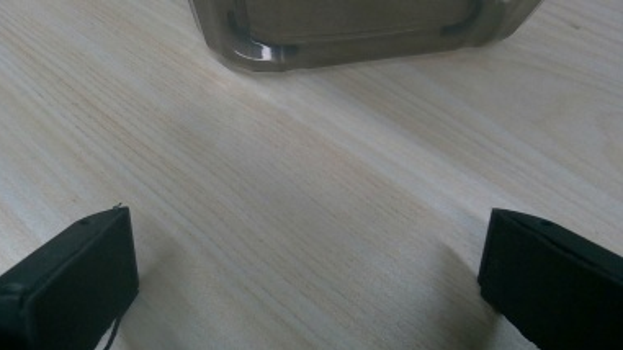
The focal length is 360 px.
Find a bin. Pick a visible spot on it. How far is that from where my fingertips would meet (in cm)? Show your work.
Where the fingertips would meet: pixel (303, 216), depth ≈ 11.2 cm
Bin: pixel (355, 28), depth ≈ 14.2 cm
Forward = object depth − fingertip depth = 14.2 − 11.2 = 3.0 cm
Right of the fingertips ≈ 2.3 cm
Down from the fingertips ≈ -7.4 cm
Distance = √(forward² + right² + down²) = √(3.0² + 2.3² + (-7.4)²) = 8.3 cm
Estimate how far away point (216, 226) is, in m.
0.11
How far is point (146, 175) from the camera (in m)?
0.11
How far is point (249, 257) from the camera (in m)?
0.10
